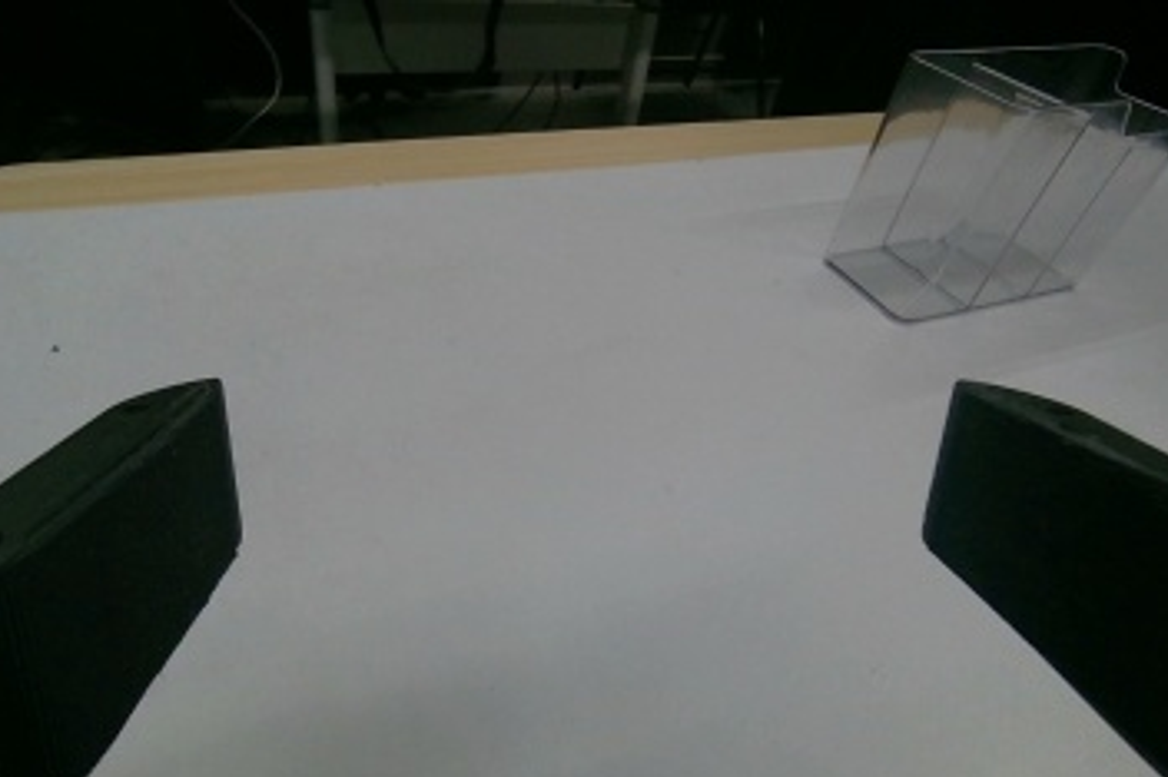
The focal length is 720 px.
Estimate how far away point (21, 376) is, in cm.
25.1
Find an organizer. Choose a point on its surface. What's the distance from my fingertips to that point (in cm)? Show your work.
Where the fingertips would meet: at (596, 446), depth ≈ 11.4 cm
Organizer: at (1020, 157), depth ≈ 27.8 cm
Forward = object depth - fingertip depth = 27.8 - 11.4 = 16.4 cm
Right of the fingertips ≈ 17.9 cm
Down from the fingertips ≈ -10.1 cm
Total distance = √(forward² + right² + down²) = √(16.4² + 17.9² + (-10.1)²) = 26.3 cm
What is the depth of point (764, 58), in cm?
212.6
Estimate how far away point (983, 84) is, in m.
0.316
